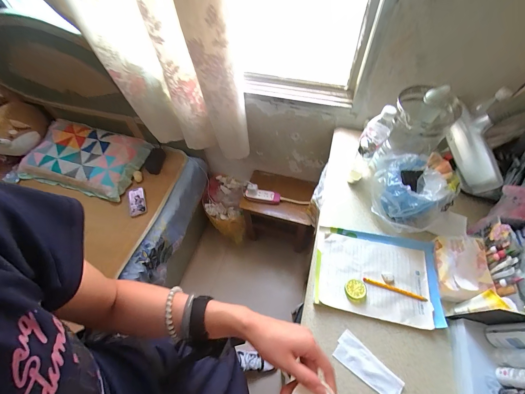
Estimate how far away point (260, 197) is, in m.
1.148
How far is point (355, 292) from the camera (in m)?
0.579
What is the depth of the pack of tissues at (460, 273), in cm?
57.0
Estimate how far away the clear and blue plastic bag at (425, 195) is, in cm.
63.7
